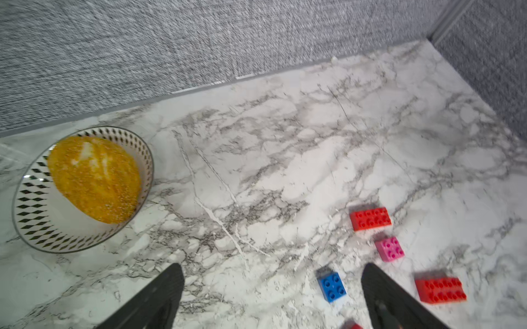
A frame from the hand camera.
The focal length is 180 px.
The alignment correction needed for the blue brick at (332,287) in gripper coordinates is 9.8 centimeters to the right and 19.4 centimeters down.
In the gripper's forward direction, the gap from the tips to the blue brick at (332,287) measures 11.3 centimeters.
